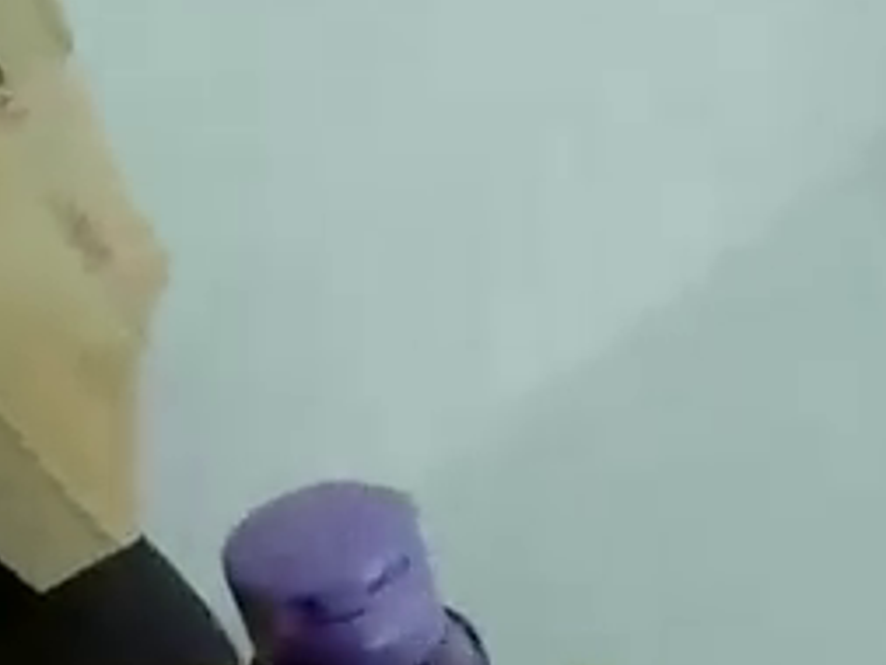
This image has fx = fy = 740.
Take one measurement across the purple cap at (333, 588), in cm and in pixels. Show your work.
True span ≈ 2.4 cm
Edge pixels: (244, 614), (429, 561)
Span in pixels = √((429 − 244)² + (614 − 561)²) = 192 px
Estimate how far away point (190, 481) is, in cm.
63.4
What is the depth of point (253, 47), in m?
0.448
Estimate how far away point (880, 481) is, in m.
0.638
